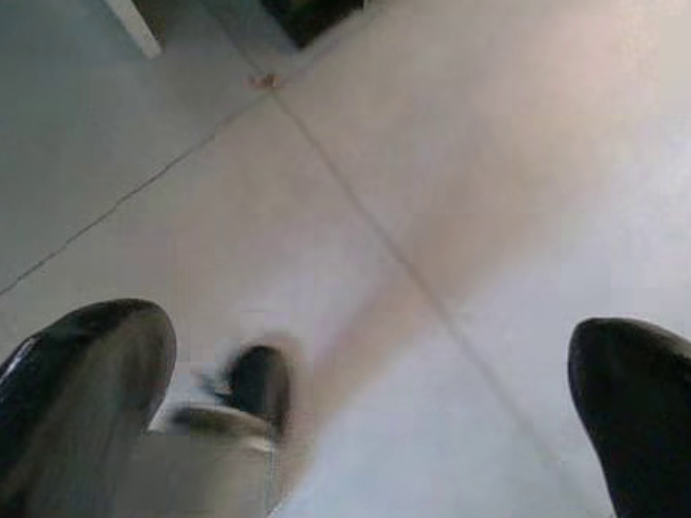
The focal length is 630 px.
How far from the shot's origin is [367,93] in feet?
2.164

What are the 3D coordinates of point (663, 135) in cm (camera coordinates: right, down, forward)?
(33.4, -12.9, 67.8)

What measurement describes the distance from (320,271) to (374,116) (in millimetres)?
171

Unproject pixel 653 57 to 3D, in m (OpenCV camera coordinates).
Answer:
(0.323, -0.211, 0.681)

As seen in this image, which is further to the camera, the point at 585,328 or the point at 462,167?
the point at 462,167

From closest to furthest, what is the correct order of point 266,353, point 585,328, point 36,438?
point 36,438
point 585,328
point 266,353

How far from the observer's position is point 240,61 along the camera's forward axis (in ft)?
2.065

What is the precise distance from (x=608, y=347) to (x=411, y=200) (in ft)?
1.855

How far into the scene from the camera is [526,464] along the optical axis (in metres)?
0.636

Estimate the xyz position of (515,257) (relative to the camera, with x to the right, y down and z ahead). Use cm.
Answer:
(17.4, -0.1, 65.1)

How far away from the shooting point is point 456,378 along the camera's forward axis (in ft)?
2.079

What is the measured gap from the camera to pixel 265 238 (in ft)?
2.076

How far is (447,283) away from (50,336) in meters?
0.576

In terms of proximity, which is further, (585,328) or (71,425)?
(585,328)

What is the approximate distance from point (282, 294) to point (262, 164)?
0.134 m

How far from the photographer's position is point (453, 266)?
63.8 centimetres

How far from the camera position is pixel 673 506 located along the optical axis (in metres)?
0.078

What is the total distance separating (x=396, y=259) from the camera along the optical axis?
0.638 meters

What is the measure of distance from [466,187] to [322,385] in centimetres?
25.1

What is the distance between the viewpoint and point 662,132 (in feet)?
2.226

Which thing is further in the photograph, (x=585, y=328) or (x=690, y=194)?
(x=690, y=194)

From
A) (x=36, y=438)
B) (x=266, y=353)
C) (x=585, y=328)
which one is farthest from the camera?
(x=266, y=353)

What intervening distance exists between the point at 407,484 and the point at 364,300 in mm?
192
